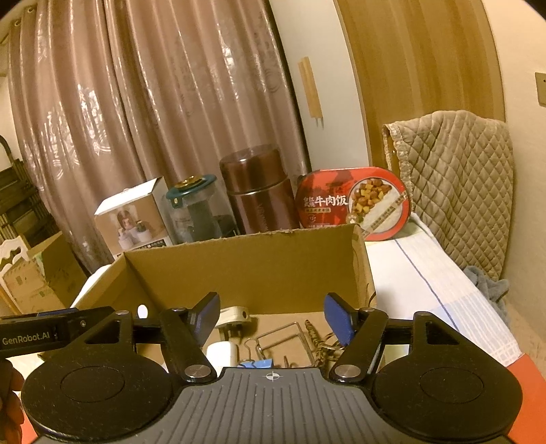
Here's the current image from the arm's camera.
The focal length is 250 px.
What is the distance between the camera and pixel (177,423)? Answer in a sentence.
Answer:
In this image, the depth of pixel (177,423) is roughly 39 mm.
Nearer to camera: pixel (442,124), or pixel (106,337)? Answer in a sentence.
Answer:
Comparing pixel (442,124) with pixel (106,337), the nearer to the camera is pixel (106,337).
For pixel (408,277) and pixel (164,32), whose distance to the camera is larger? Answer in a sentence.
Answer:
Ranking pixel (408,277) and pixel (164,32) by depth, the farther comes out as pixel (164,32).
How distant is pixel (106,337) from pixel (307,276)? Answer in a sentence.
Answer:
Measured in 3D, the distance from pixel (307,276) to pixel (106,337) is 252 mm.
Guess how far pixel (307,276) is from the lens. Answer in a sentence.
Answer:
Seen from the camera, pixel (307,276) lies at a depth of 300 mm.
